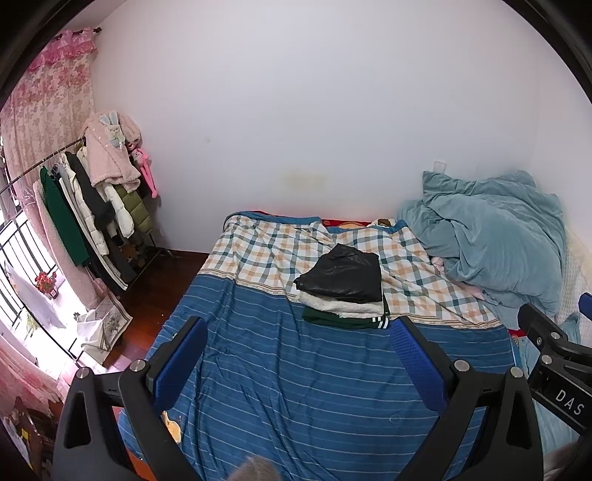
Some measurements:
Find the depth of pixel 138,141.
123.8 cm
camera to pixel 339,127 longer than camera to pixel 261,393?
yes
Could you figure out which of pixel 436,362 and pixel 177,134 is farther away?
pixel 177,134
Can you measure pixel 339,127 to pixel 177,134?
102.1 cm
How far is pixel 175,141 from where the picture was taken?
122.8 cm
Is pixel 341,128 at less than 200 cm from the camera?
yes
